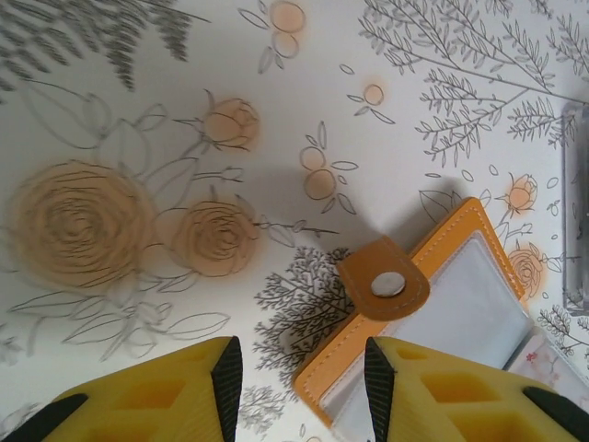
**How big is the gap between the gripper tips and the card holder @ (471, 318), in mm? Just the number.**
90

